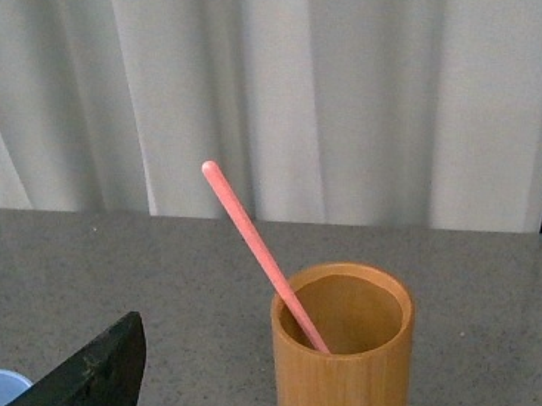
point <118, 93> z distance from camera ... 64.1 centimeters
point <235, 265> z distance from camera ... 58.2 centimeters
the chopstick at <259, 247> z distance from camera ... 32.3 centimeters
the holder at <343, 384> z distance from camera ... 30.1 centimeters
